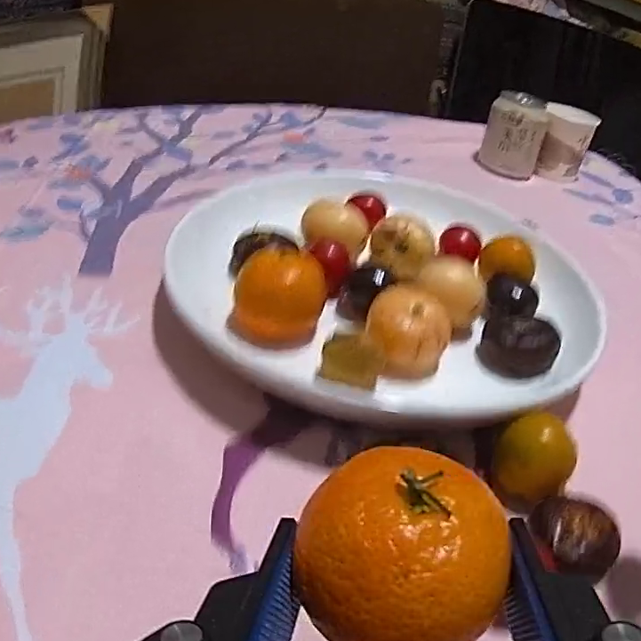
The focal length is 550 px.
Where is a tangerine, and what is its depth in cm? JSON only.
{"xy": [400, 541], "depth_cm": 9.4}
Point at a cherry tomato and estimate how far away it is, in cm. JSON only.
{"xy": [460, 240], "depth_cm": 35.2}
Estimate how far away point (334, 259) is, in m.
0.297
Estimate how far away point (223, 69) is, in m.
1.100
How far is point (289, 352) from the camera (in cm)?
27.0
